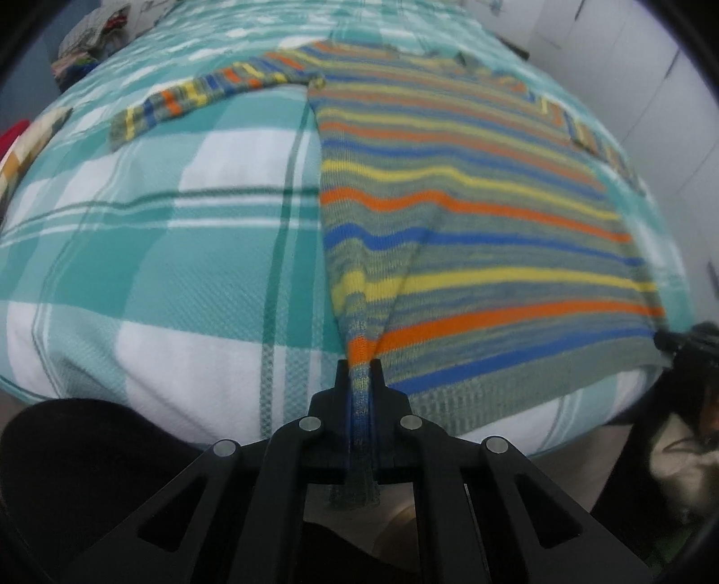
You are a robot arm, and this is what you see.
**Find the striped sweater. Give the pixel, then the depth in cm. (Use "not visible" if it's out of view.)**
[472, 189], 17.2 centimetres

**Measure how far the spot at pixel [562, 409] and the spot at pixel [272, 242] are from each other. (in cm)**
Around 19.9 centimetres.

